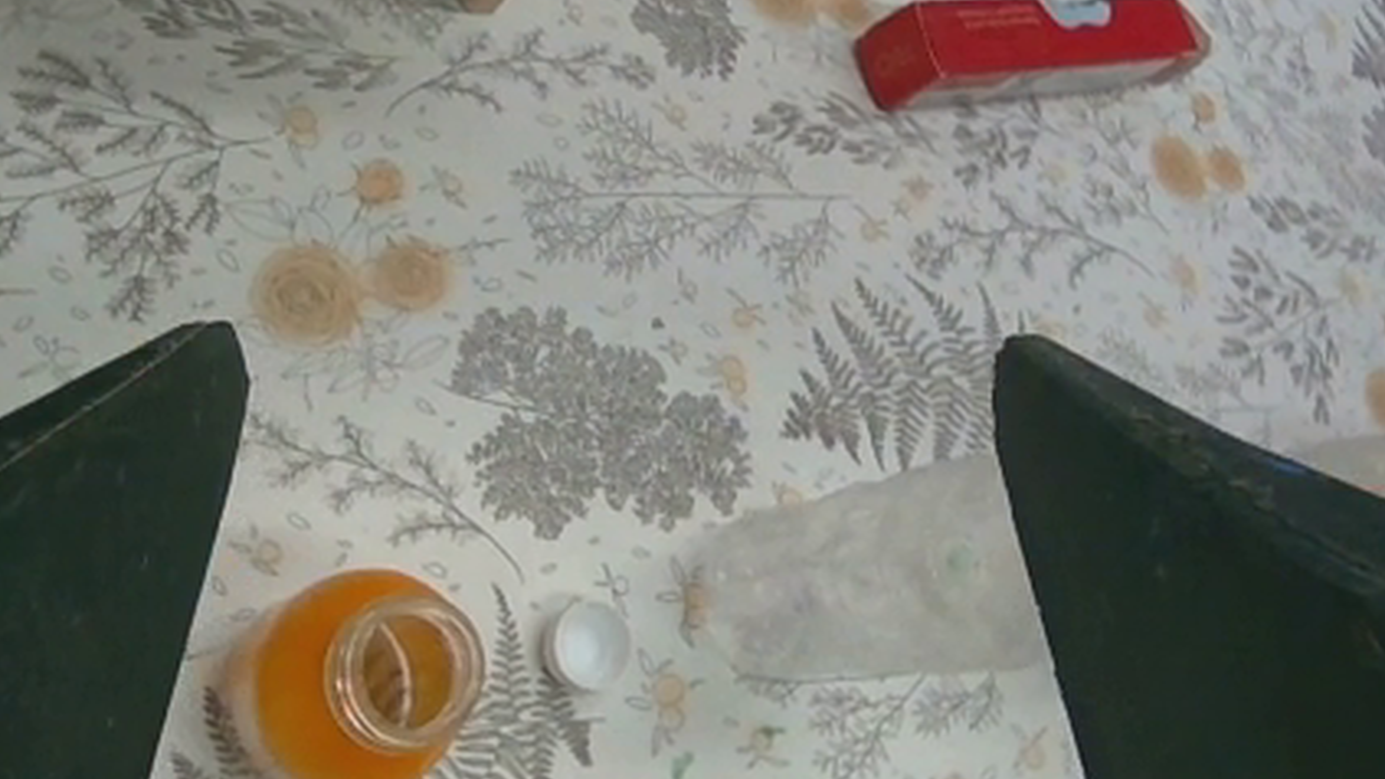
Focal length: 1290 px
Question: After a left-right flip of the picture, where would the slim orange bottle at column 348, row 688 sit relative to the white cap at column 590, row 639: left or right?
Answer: right

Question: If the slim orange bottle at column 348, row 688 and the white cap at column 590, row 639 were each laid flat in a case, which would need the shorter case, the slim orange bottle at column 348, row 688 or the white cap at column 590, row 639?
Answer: the white cap

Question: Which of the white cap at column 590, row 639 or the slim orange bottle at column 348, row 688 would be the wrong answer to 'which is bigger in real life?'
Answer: the white cap

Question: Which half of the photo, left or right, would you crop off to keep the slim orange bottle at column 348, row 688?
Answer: right

